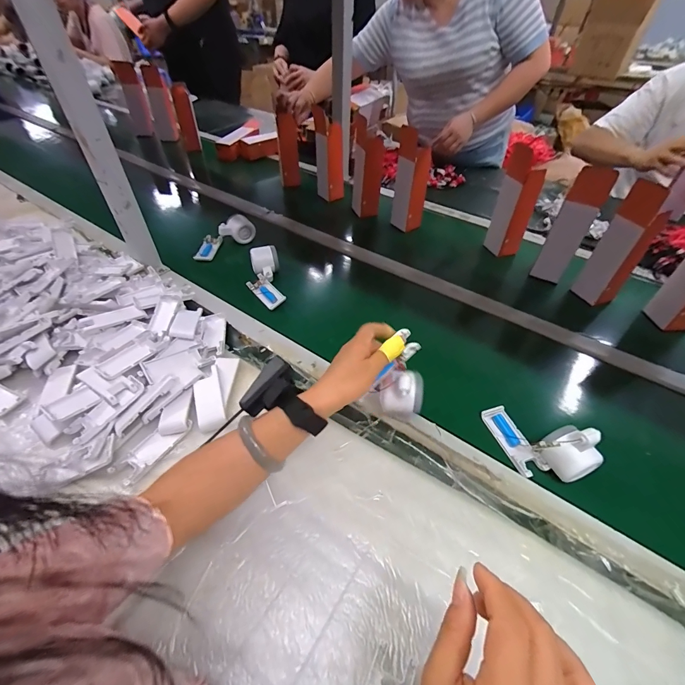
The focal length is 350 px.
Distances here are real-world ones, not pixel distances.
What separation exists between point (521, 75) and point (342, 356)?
113.9 centimetres

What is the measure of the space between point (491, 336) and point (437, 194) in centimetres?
55.7

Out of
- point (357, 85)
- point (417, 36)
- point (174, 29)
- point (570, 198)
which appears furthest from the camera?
point (174, 29)

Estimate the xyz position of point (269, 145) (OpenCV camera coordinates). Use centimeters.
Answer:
(-26.3, -70.9, 126.2)

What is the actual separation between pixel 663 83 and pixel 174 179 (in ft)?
5.144

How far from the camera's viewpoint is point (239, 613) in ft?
1.173

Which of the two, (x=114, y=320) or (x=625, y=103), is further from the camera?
(x=625, y=103)

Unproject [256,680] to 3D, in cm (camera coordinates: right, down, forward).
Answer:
(-8.0, 31.3, 32.5)

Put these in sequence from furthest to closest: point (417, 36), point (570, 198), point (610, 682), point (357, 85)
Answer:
point (357, 85) → point (417, 36) → point (570, 198) → point (610, 682)

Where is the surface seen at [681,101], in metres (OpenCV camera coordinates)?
(1.038, -0.738, 1.073)

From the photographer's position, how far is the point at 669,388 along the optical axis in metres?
0.577

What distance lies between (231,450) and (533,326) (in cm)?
60.6

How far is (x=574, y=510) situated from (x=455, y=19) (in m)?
1.231

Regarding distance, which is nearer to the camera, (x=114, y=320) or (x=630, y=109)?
(x=114, y=320)

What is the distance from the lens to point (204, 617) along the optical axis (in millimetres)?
352

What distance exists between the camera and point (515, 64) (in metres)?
1.025

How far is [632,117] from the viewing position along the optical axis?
1134 millimetres

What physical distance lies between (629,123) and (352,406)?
4.509ft

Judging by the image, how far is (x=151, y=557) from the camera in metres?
0.315

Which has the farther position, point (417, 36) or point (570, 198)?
point (417, 36)

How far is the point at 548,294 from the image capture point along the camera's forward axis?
791 millimetres

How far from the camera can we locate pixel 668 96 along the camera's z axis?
109.0 centimetres

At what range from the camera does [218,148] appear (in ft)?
3.981
